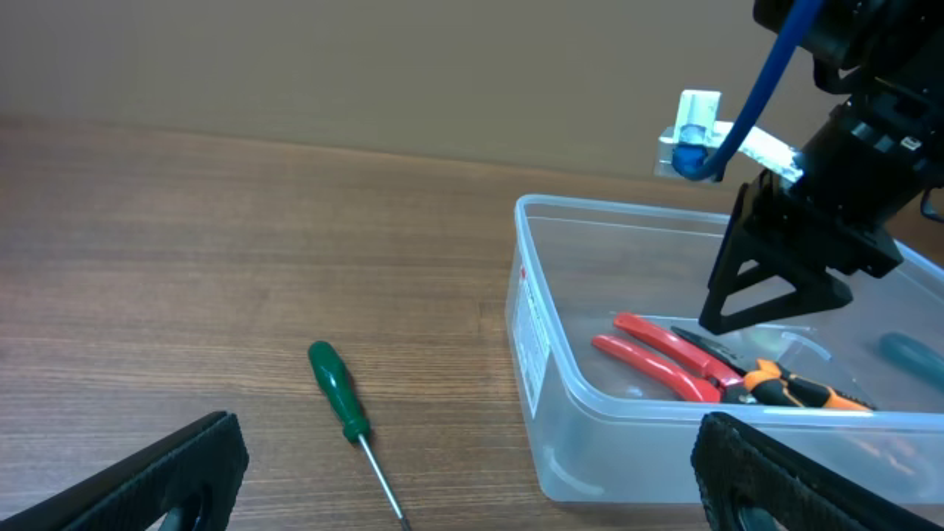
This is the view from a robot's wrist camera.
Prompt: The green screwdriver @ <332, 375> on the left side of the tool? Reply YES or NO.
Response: YES

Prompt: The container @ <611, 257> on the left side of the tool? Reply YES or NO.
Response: NO

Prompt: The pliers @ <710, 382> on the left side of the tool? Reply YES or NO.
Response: NO

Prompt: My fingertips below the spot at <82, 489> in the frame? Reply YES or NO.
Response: NO.

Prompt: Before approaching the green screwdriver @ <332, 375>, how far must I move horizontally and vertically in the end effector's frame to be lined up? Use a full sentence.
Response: The sideways and vertical offset from the gripper's axis to the green screwdriver @ <332, 375> is 85 mm to the left and 112 mm down.

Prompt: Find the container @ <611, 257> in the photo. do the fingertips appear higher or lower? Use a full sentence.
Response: In the photo, the fingertips appear lower than the container @ <611, 257>.

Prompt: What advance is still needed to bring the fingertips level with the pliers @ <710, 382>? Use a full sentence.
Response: The approach depth from the fingertips to the pliers @ <710, 382> is about 188 mm.

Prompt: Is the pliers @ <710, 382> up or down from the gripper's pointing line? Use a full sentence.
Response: To aim directly at the pliers @ <710, 382>, the end effector must shift, in its own frame, down.

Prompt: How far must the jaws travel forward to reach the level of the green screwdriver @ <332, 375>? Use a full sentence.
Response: The gripper's remaining advance to be level with the green screwdriver @ <332, 375> is 157 mm.

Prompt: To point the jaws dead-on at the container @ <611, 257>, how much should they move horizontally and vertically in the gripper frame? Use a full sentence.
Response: The sideways and vertical offset from the gripper's axis to the container @ <611, 257> is 103 mm to the right and 81 mm down.

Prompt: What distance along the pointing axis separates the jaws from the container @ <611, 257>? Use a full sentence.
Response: The approach-axis offset between the TCP and the container @ <611, 257> is 258 mm.

